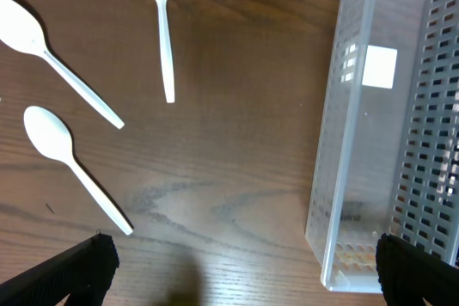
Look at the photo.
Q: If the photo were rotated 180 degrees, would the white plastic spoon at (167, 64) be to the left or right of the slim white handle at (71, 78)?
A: Left
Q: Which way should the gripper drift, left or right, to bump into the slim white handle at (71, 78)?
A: Left
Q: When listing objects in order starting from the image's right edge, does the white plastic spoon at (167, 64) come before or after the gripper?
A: After
